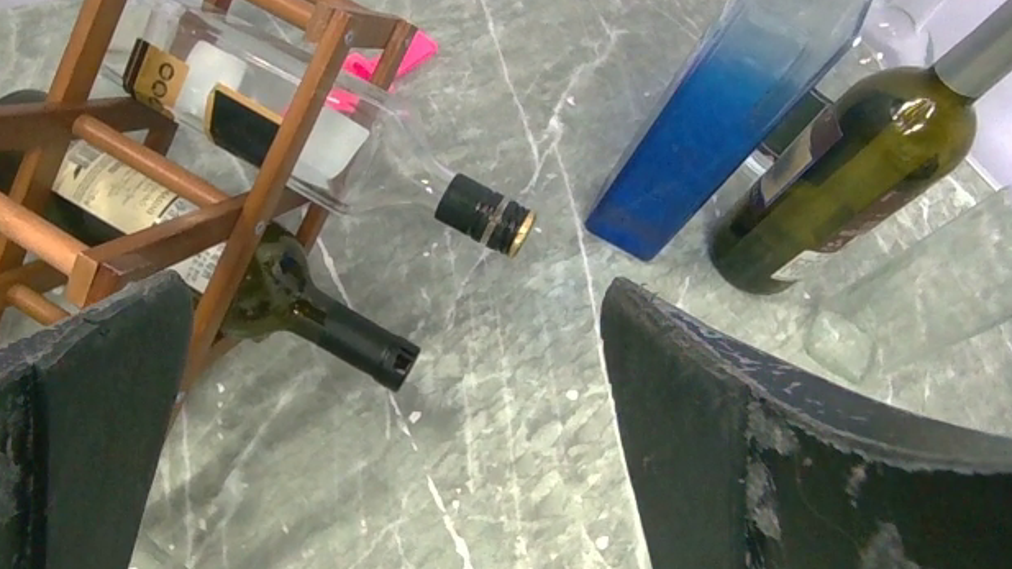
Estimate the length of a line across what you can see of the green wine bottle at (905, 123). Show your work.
Physical span ≈ 7.2 cm
Edge pixels: (871, 75), (944, 176)
Span in pixels = √((944 − 871)² + (176 − 75)²) = 125 px
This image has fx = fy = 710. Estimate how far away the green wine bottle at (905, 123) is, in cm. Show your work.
Depth = focal length × physical span ÷ span in pixels = 710 × 7.2 ÷ 125 = 40.9 cm
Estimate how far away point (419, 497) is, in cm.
44.5
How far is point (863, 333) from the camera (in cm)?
55.3
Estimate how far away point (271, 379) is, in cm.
46.9
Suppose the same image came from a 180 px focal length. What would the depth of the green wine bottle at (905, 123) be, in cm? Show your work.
Depth = focal length × physical span ÷ span in pixels = 180 × 7.2 ÷ 125 = 10.4 cm
